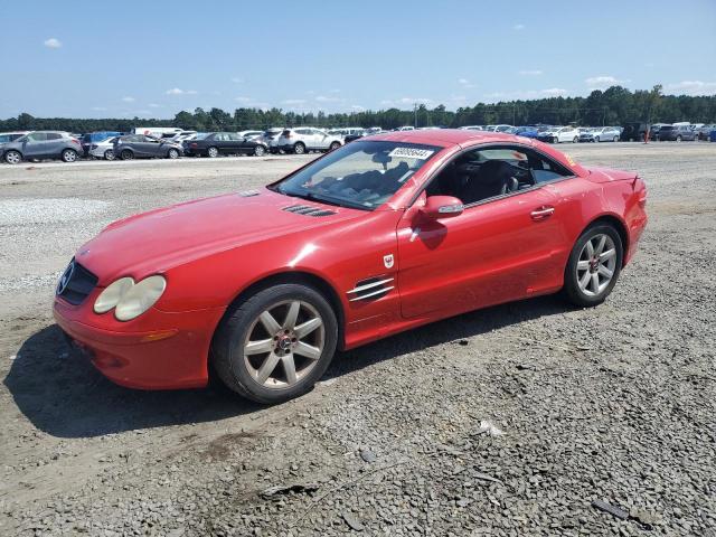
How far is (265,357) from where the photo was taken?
10.9 feet

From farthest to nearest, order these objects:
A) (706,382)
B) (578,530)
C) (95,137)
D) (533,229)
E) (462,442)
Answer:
(95,137) → (533,229) → (706,382) → (462,442) → (578,530)

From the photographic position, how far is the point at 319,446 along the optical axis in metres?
2.97

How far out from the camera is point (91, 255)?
357 cm

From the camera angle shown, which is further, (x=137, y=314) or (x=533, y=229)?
(x=533, y=229)

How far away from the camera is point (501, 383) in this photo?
3662 mm

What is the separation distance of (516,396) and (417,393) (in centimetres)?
59

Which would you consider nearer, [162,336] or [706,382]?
[162,336]

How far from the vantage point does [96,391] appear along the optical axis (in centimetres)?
353

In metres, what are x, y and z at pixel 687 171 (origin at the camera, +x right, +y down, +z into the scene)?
(10.06, -2.95, 17.86)

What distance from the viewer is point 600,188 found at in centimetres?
493

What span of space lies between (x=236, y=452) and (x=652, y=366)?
9.04ft

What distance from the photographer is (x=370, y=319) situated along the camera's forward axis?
3.70 metres

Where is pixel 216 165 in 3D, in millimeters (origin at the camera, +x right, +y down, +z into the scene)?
(-5809, -4248, 24016)

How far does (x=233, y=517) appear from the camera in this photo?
2.45 m

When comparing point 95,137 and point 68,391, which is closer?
point 68,391

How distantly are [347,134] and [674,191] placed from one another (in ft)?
113

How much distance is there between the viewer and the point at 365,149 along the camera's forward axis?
480cm

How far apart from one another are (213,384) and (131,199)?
9246mm

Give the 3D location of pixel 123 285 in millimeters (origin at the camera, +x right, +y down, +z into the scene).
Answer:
(-1258, 93, 3141)

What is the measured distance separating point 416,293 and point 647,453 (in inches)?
63.2

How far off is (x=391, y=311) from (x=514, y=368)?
910mm

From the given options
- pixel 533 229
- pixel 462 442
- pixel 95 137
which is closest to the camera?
pixel 462 442
